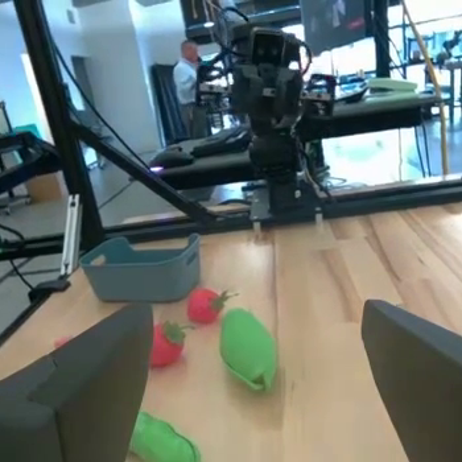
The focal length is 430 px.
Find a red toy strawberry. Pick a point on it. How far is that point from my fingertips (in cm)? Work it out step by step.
Where the fingertips would meet: pixel (263, 313), depth ≈ 10.9 cm
Red toy strawberry: pixel (205, 308), depth ≈ 48.9 cm
Forward = object depth − fingertip depth = 48.9 − 10.9 = 38.0 cm
Right of the fingertips ≈ -2.9 cm
Down from the fingertips ≈ 5.8 cm
Straight-line distance = √(forward² + right² + down²) = √(38.0² + (-2.9)² + 5.8²) = 38.5 cm
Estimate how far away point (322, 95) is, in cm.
56.8
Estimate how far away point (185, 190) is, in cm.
111.6
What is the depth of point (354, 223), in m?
0.707
